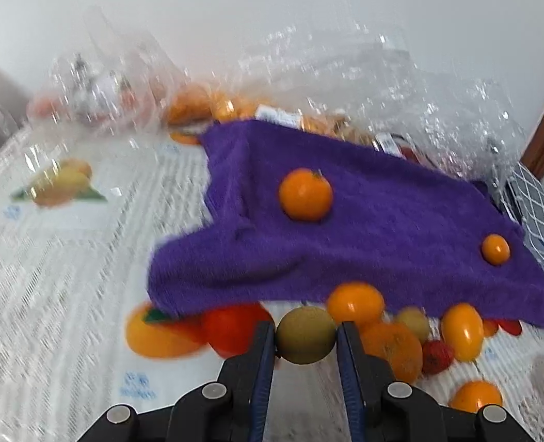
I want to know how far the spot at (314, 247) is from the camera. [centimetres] 18.1
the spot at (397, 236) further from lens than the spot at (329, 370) Yes
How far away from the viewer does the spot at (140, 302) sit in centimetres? 16.2
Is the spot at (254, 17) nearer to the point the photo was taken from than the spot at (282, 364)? No
